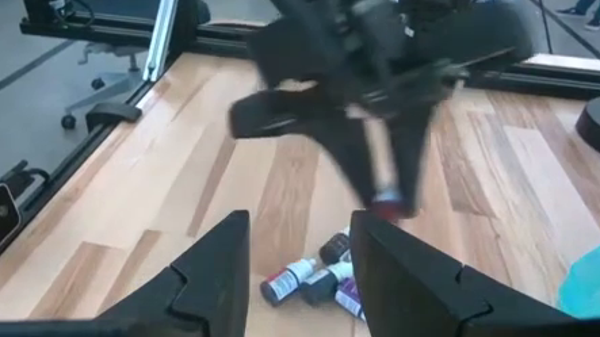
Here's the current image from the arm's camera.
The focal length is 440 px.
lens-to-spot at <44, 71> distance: 232.9 centimeters
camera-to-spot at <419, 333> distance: 7.4 centimeters
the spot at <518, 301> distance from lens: 6.7 centimeters
